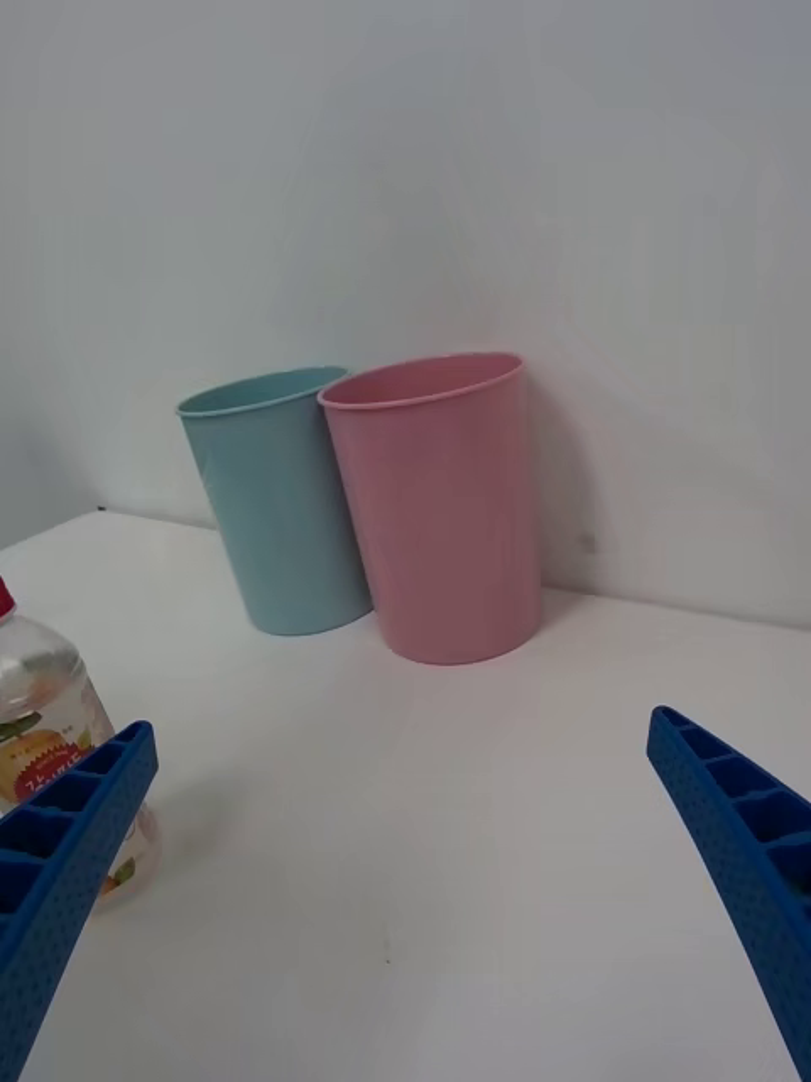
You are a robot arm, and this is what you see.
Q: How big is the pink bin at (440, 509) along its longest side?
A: 26.7 cm.
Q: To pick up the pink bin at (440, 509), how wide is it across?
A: 14.6 cm.
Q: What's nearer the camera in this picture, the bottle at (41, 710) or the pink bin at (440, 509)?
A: The bottle.
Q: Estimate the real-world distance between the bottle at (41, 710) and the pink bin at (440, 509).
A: 28.3 cm.
